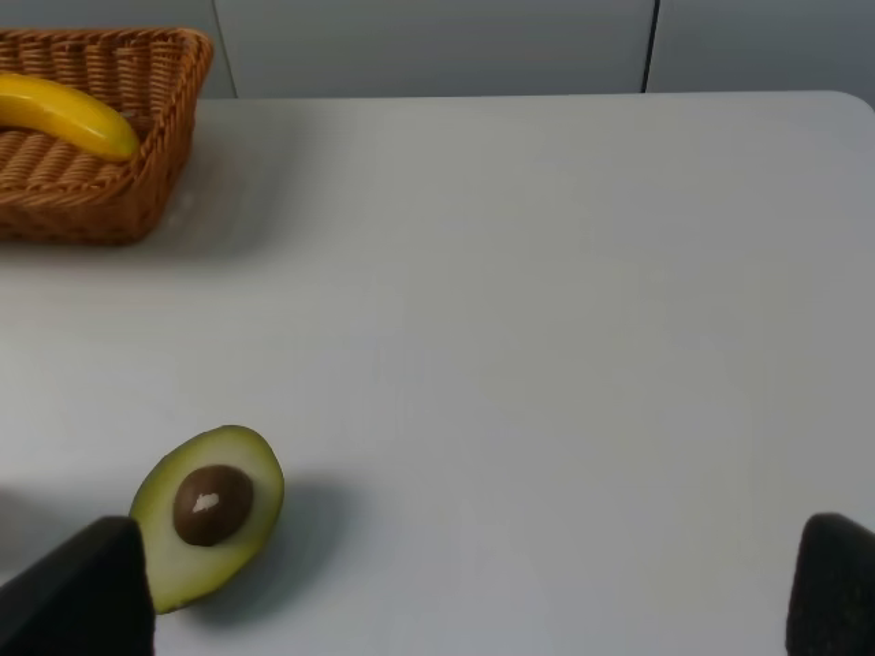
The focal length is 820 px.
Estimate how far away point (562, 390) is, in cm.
46.6
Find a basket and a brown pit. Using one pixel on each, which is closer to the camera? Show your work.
Basket: pixel (95, 192), depth ≈ 49.9 cm
Brown pit: pixel (208, 513), depth ≈ 37.7 cm
Depths: 37.7 < 49.9
Answer: brown pit
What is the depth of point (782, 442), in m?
0.437
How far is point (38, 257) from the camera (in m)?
0.562
